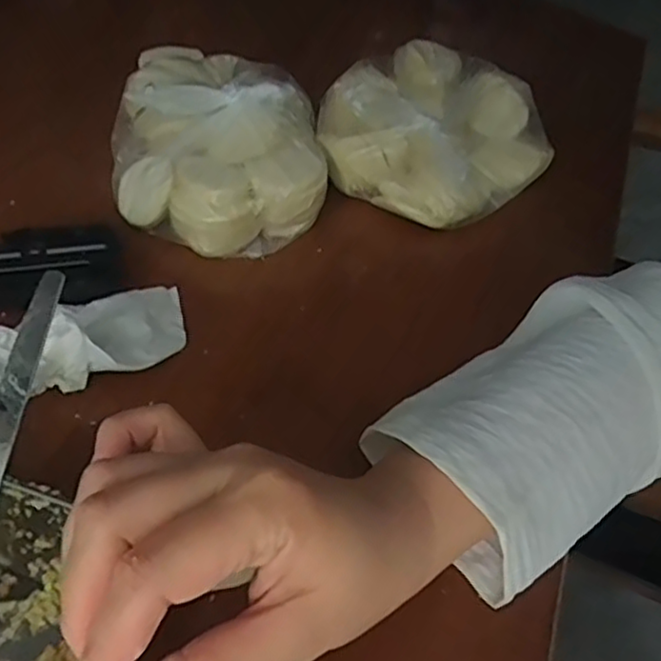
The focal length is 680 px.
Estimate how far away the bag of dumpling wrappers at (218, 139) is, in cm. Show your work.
Opposite edges: (111, 152), (323, 152)
Physical size ≈ 14.7 cm
Size in pixels = 323 − 111 = 212 px
Distance from the camera = focal length × physical size / size in pixels = 680 × 14.7 / 212 = 47.2 cm
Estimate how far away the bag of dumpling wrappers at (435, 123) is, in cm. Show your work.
Opposite edges: (316, 136), (546, 136)
Physical size ≈ 16.3 cm
Size in pixels = 546 − 316 = 230 px
Distance from the camera = focal length × physical size / size in pixels = 680 × 16.3 / 230 = 48.2 cm
